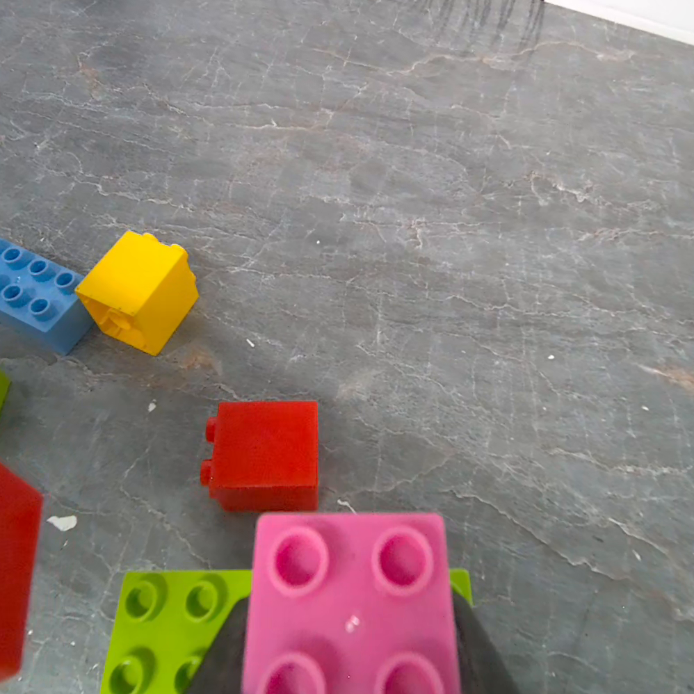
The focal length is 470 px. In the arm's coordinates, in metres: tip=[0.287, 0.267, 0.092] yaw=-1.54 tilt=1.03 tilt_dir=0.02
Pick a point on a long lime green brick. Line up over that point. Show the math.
Long lime green brick: pixel (156, 631)
Where the gripper would land: (350, 620)
Offset right in the picture: about -0.053 m
Offset up in the picture: about 0.000 m
Picture right, in the arm's axes = (cos(yaw), sin(yaw)) = (cos(-1.54), sin(-1.54)) = (0.031, -1.000)
Picture up, in the arm's axes = (-sin(yaw), cos(yaw)) = (1.000, 0.031)
Move = offset right * picture right + offset up * picture up = -0.053 * (0.031, -1.000) + 0.000 * (1.000, 0.031) = (-0.002, 0.053) m
Target = tip + move = (0.287, 0.267) + (-0.002, 0.053) = (0.285, 0.320) m
Distance to move = sqrt((-0.002)^2 + 0.053^2) = 0.053 m
Lined up before moving (within 0.02 m)? 0.053 >= 0.02, so no
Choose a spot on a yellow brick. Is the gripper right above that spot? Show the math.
Yellow brick: pixel (137, 292)
Where the gripper would land: (350, 620)
Offset right in the picture: about -0.094 m
Offset up in the picture: about 0.122 m
Picture right, in the arm's axes = (cos(yaw), sin(yaw)) = (cos(-1.54), sin(-1.54)) = (0.031, -1.000)
Picture up, in the arm's axes = (-sin(yaw), cos(yaw)) = (1.000, 0.031)
Move = offset right * picture right + offset up * picture up = -0.094 * (0.031, -1.000) + 0.122 * (1.000, 0.031) = (0.119, 0.098) m
Target = tip + move = (0.287, 0.267) + (0.119, 0.098) = (0.406, 0.365) m
Distance to move = sqrt(0.119^2 + 0.098^2) = 0.154 m
Lined up (within 0.02 m)? 0.154 >= 0.02, so no
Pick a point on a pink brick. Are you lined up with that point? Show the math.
Pink brick: pixel (352, 647)
Where the gripper would land: (350, 620)
Offset right in the picture: about 0.000 m
Offset up in the picture: about -0.006 m
Picture right, in the arm's axes = (cos(yaw), sin(yaw)) = (cos(-1.54), sin(-1.54)) = (0.031, -1.000)
Picture up, in the arm's axes = (-sin(yaw), cos(yaw)) = (1.000, 0.031)
Move = offset right * picture right + offset up * picture up = 0.000 * (0.031, -1.000) + (-0.006) * (1.000, 0.031) = (-0.006, 0.000) m
Target = tip + move = (0.287, 0.267) + (-0.006, 0.000) = (0.281, 0.267) m
Distance to move = sqrt((-0.006)^2 + 0.000^2) = 0.006 m
Lined up (within 0.02 m)? 0.006 < 0.02, so yes
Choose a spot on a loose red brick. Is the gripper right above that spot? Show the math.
Loose red brick: pixel (264, 456)
Where the gripper would land: (350, 620)
Offset right in the picture: about -0.031 m
Offset up in the picture: about 0.053 m
Picture right, in the arm's axes = (cos(yaw), sin(yaw)) = (cos(-1.54), sin(-1.54)) = (0.031, -1.000)
Picture up, in the arm's axes = (-sin(yaw), cos(yaw)) = (1.000, 0.031)
Move = offset right * picture right + offset up * picture up = -0.031 * (0.031, -1.000) + 0.053 * (1.000, 0.031) = (0.052, 0.033) m
Target = tip + move = (0.287, 0.267) + (0.052, 0.033) = (0.339, 0.300) m
Distance to move = sqrt(0.052^2 + 0.033^2) = 0.062 m
Lined up (within 0.02 m)? 0.062 >= 0.02, so no
